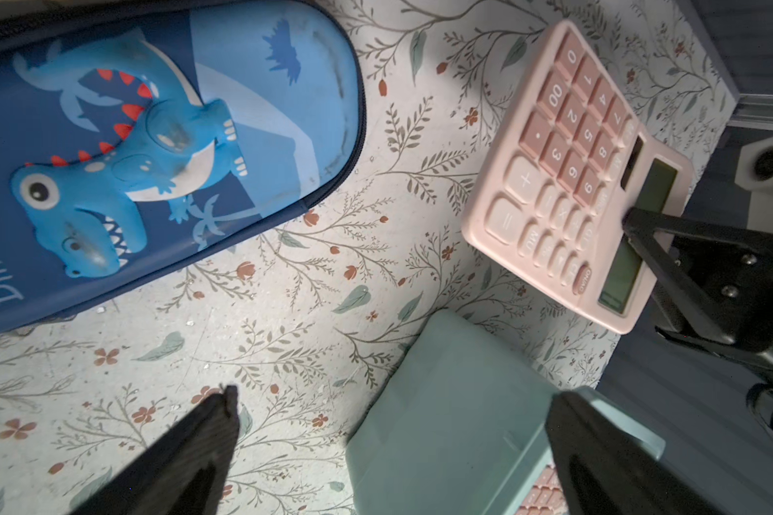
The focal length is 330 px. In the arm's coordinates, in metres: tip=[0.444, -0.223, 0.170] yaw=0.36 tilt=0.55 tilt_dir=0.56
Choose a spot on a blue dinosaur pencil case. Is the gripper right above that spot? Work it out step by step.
Blue dinosaur pencil case: at (121, 156)
Spot straight below the gripper: (268, 229)
Gap right in the image: about -0.060 m
Gap up in the image: about 0.056 m
Image right, in the arm's axes = (cos(yaw), sin(yaw)) = (cos(0.36), sin(0.36)) = (0.936, 0.352)
Image up, in the arm's axes = (-sin(yaw), cos(yaw)) = (-0.352, 0.936)
Move = gap right * image right + gap up * image up = -0.060 * (0.936, 0.352) + 0.056 * (-0.352, 0.936) = (-0.076, 0.031) m
Target = tip + move = (0.444, -0.223) + (-0.076, 0.031) = (0.368, -0.192) m
Distance to move = sqrt((-0.076)^2 + 0.031^2) = 0.082 m
Lined up (within 0.02 m)? 0.082 >= 0.02, so no
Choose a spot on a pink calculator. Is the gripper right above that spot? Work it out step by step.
Pink calculator: at (573, 166)
Spot straight below the gripper: (268, 229)
Gap right in the image: about 0.127 m
Gap up in the image: about 0.045 m
Image right, in the arm's axes = (cos(yaw), sin(yaw)) = (cos(0.36), sin(0.36)) = (0.936, 0.352)
Image up, in the arm's axes = (-sin(yaw), cos(yaw)) = (-0.352, 0.936)
Move = gap right * image right + gap up * image up = 0.127 * (0.936, 0.352) + 0.045 * (-0.352, 0.936) = (0.103, 0.087) m
Target = tip + move = (0.444, -0.223) + (0.103, 0.087) = (0.547, -0.136) m
Distance to move = sqrt(0.103^2 + 0.087^2) = 0.135 m
Lined up (within 0.02 m)? 0.135 >= 0.02, so no
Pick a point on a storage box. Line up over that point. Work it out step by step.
Storage box: at (447, 417)
Spot straight below the gripper: (268, 229)
Gap right in the image: about 0.095 m
Gap up in the image: about -0.136 m
Image right, in the arm's axes = (cos(yaw), sin(yaw)) = (cos(0.36), sin(0.36)) = (0.936, 0.352)
Image up, in the arm's axes = (-sin(yaw), cos(yaw)) = (-0.352, 0.936)
Move = gap right * image right + gap up * image up = 0.095 * (0.936, 0.352) + (-0.136) * (-0.352, 0.936) = (0.137, -0.094) m
Target = tip + move = (0.444, -0.223) + (0.137, -0.094) = (0.581, -0.317) m
Distance to move = sqrt(0.137^2 + (-0.094)^2) = 0.166 m
Lined up to begin with (within 0.02 m)? 0.166 >= 0.02, so no
